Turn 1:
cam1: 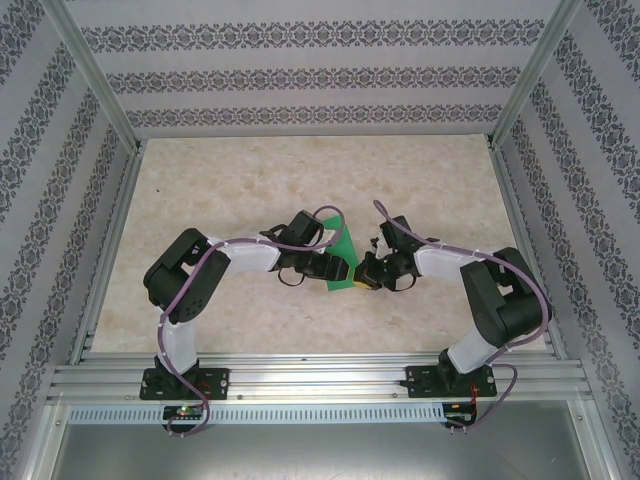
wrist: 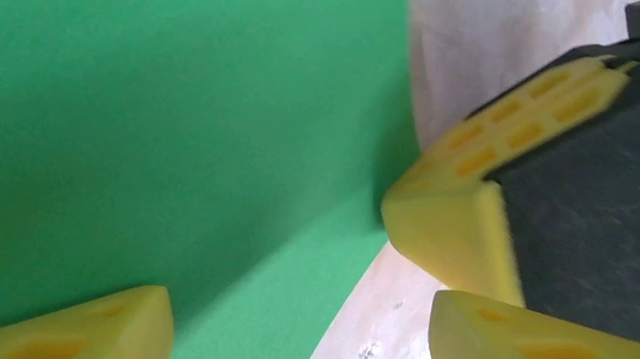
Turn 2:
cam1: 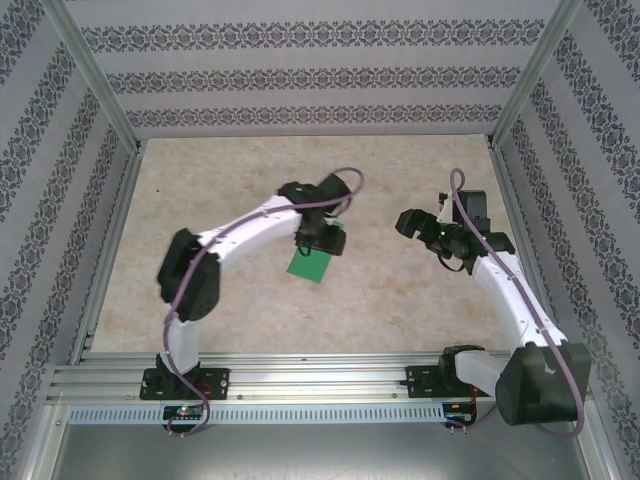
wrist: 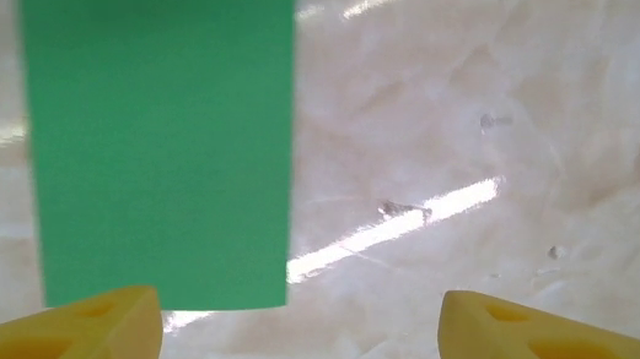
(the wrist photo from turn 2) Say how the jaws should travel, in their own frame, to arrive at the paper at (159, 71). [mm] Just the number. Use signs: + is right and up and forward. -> (-51, 16, 97)
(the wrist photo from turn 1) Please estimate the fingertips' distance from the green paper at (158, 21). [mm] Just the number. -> 62
